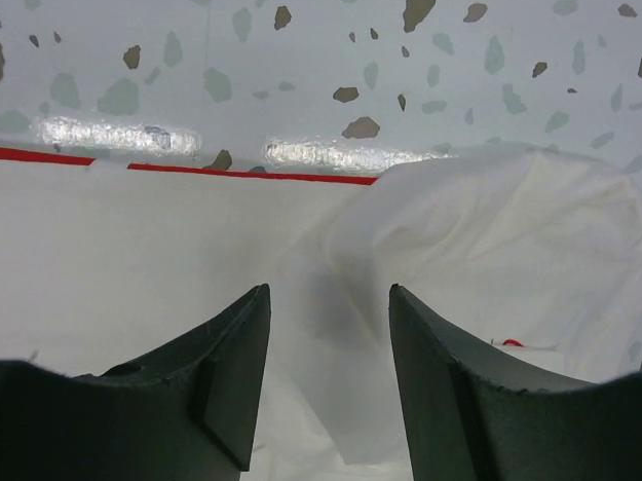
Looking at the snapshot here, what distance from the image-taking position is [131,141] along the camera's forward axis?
223 millimetres

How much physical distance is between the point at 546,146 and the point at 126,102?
9.36 inches

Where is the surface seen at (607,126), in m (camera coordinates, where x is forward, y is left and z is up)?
(0.231, -0.169, 0.067)

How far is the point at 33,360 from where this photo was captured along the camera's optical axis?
9.34 inches

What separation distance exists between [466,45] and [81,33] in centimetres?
20.7

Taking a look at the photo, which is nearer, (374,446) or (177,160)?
(177,160)

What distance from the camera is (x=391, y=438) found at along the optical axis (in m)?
0.249

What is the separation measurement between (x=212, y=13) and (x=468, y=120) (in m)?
0.152

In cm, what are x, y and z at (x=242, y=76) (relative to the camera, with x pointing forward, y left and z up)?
(22.0, 4.2, 8.9)

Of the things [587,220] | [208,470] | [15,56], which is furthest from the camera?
[587,220]

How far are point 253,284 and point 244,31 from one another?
13.8cm

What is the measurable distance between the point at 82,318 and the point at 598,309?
313mm

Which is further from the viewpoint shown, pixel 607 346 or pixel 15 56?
pixel 607 346

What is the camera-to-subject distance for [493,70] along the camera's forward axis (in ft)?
0.736

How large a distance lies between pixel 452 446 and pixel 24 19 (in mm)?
273

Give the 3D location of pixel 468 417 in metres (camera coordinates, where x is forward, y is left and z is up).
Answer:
(0.061, -0.023, -0.028)

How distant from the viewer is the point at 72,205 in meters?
0.226

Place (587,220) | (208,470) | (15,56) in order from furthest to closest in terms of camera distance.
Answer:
(587,220) → (15,56) → (208,470)

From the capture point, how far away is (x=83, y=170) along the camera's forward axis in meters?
0.224

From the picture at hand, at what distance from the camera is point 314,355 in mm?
242

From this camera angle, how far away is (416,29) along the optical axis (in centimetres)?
22.0

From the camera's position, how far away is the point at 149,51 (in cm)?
21.7

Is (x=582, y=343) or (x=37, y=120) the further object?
(x=582, y=343)
